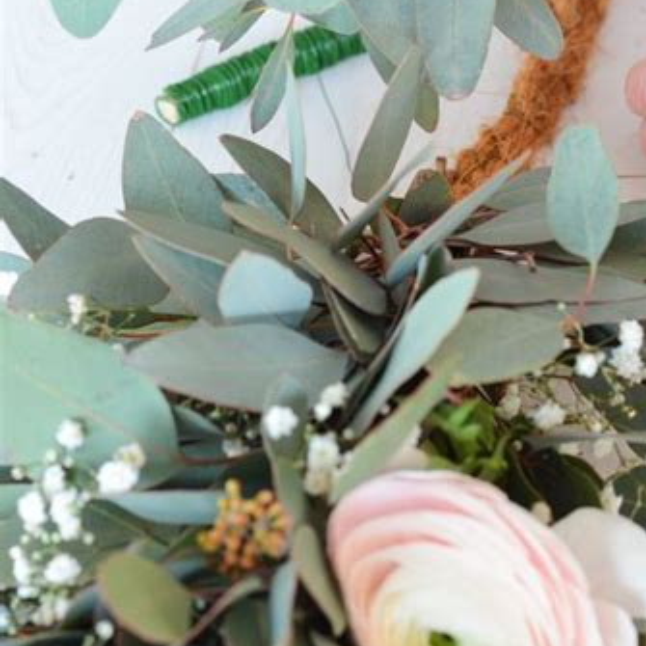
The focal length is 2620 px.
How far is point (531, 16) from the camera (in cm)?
87.2
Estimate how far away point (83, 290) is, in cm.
81.5
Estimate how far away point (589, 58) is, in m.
1.037
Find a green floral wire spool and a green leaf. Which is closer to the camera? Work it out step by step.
Green floral wire spool: pixel (249, 72), depth ~ 102.3 cm
Green leaf: pixel (238, 363), depth ~ 75.5 cm
Depths: 75.5 < 102.3
Answer: green leaf
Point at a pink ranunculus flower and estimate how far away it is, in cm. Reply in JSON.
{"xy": [494, 606], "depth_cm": 71.2}
